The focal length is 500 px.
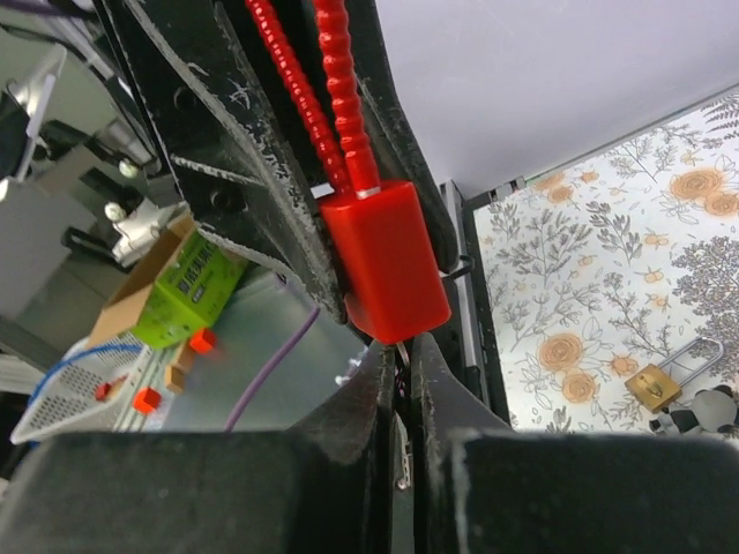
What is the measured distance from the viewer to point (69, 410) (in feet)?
3.81

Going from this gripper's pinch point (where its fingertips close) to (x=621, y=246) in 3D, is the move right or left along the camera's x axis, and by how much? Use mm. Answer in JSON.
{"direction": "right", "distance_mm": 232}

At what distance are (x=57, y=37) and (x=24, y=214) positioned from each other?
194.0 centimetres

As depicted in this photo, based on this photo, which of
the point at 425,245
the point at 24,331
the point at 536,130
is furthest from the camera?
the point at 24,331

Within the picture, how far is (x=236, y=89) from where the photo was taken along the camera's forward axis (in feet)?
0.37

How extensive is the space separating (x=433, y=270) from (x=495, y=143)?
0.63 metres

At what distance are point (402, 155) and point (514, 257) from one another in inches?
17.62

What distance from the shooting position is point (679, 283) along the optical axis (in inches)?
15.75

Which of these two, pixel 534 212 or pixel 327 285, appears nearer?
pixel 327 285

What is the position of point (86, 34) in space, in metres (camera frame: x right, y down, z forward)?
(-0.321, -0.277, 0.592)

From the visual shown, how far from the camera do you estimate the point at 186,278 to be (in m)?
0.78

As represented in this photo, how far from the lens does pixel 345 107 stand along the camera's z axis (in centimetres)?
9.6

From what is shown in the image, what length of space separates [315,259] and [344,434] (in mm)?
40

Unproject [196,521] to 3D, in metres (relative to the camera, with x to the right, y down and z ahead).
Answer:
(-0.011, 0.015, 0.032)

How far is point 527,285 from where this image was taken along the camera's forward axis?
0.50 m

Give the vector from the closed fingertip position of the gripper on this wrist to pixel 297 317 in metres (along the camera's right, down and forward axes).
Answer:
(-0.108, 0.036, 0.548)

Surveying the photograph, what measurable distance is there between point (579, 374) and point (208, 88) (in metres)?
0.37

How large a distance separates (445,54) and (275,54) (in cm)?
55.2

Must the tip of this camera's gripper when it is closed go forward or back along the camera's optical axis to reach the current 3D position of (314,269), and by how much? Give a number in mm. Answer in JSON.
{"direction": "back", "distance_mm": 44}

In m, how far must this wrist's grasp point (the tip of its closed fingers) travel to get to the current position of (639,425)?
0.28

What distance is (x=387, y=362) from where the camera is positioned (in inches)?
4.55

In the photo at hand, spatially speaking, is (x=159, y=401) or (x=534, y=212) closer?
(x=534, y=212)

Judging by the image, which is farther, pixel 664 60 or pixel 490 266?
pixel 664 60

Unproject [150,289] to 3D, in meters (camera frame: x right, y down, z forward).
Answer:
(-0.310, 0.017, 0.733)

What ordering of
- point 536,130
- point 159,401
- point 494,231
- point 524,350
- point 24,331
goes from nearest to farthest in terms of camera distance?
point 524,350, point 494,231, point 536,130, point 159,401, point 24,331

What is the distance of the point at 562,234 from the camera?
51.7 centimetres

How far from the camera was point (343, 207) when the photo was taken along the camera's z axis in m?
0.10
